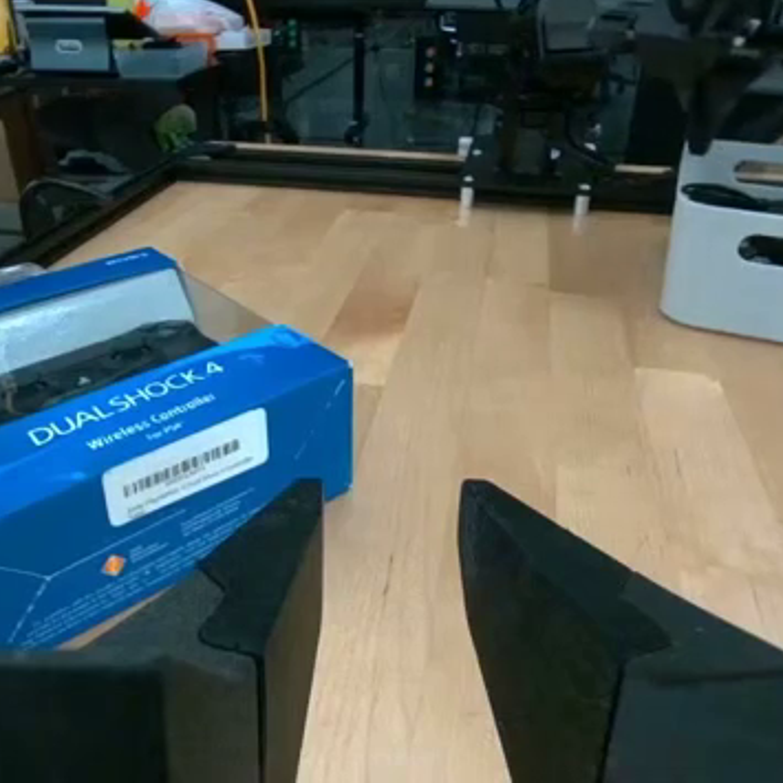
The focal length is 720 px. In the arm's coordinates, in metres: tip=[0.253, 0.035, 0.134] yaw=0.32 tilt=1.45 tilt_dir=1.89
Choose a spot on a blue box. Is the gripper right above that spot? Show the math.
Blue box: at (98, 466)
Going straight down, the gripper lands: below the image
Gap right in the image: about -0.085 m
Gap up in the image: about 0.116 m
Image right, in the arm's axes = (cos(yaw), sin(yaw)) = (cos(0.32), sin(0.32)) = (0.949, 0.315)
Image up, in the arm's axes = (-sin(yaw), cos(yaw)) = (-0.315, 0.949)
Move = gap right * image right + gap up * image up = -0.085 * (0.949, 0.315) + 0.116 * (-0.315, 0.949) = (-0.117, 0.083) m
Target = tip + move = (0.253, 0.035) + (-0.117, 0.083) = (0.136, 0.118) m
Length of the move = sqrt((-0.117)^2 + 0.083^2) = 0.143 m
Lined up (within 0.02 m)? 0.143 >= 0.02, so no
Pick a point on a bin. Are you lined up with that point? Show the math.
Bin: at (781, 267)
Going straight down, the gripper lands: below the image
Gap right in the image: about 0.269 m
Gap up in the image: about 0.330 m
Image right, in the arm's axes = (cos(yaw), sin(yaw)) = (cos(0.32), sin(0.32)) = (0.949, 0.315)
Image up, in the arm's axes = (-sin(yaw), cos(yaw)) = (-0.315, 0.949)
Move = gap right * image right + gap up * image up = 0.269 * (0.949, 0.315) + 0.330 * (-0.315, 0.949) = (0.151, 0.398) m
Target = tip + move = (0.253, 0.035) + (0.151, 0.398) = (0.404, 0.433) m
Length of the move = sqrt(0.151^2 + 0.398^2) = 0.426 m
Lined up (within 0.02 m)? 0.426 >= 0.02, so no
